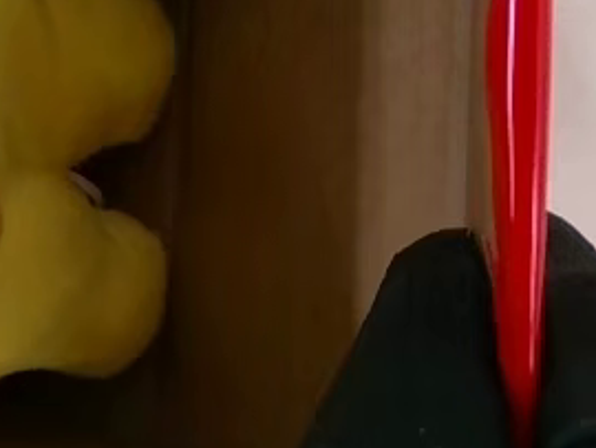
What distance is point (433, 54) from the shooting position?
0.497 ft

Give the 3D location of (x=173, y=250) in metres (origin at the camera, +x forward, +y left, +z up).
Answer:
(0.204, 0.028, -0.005)

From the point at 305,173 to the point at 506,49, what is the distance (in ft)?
0.362

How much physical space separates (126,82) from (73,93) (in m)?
0.016

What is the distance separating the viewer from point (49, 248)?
0.166m

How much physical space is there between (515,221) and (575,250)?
0.035 ft

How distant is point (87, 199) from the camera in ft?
0.624

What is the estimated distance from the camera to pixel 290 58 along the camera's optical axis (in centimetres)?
18.1

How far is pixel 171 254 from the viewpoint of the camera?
203 mm

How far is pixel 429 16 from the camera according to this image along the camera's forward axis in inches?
6.02

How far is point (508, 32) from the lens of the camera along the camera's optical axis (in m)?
0.066

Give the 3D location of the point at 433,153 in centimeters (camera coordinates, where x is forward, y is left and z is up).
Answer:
(15.0, -2.3, 1.3)

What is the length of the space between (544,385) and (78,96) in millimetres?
139

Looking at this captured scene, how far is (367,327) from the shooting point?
0.231ft

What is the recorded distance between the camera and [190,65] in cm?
20.6

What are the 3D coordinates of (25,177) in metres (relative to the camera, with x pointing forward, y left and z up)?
(0.165, 0.048, 0.009)

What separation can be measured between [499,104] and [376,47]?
0.326 feet
